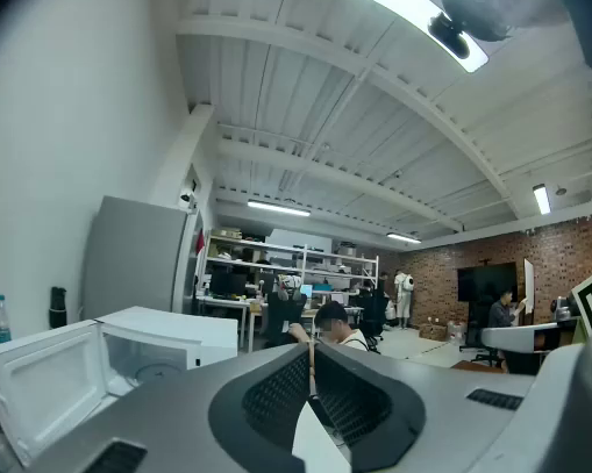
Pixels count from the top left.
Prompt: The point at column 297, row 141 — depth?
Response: 2.13 metres

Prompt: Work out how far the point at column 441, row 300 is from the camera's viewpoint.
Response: 3.58 metres

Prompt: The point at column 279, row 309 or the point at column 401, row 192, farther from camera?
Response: the point at column 401, row 192

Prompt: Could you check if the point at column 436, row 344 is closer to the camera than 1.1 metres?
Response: no

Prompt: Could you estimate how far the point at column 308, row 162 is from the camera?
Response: 2.26 metres

